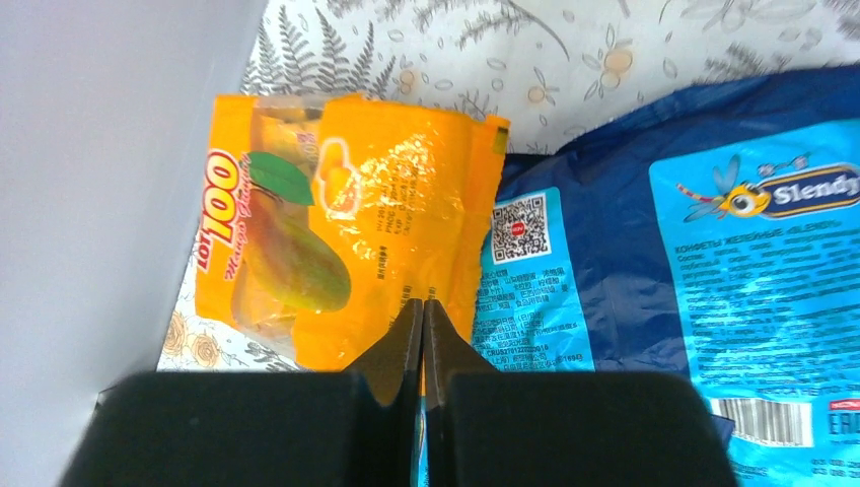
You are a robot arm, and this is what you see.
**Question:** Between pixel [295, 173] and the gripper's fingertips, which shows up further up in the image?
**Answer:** Pixel [295, 173].

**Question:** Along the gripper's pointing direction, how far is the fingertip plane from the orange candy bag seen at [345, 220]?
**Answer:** 5.4 cm.

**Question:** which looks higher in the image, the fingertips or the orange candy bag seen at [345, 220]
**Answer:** The orange candy bag seen at [345, 220].

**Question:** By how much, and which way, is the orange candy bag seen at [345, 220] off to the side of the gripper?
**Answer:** Left by 3.7 cm.

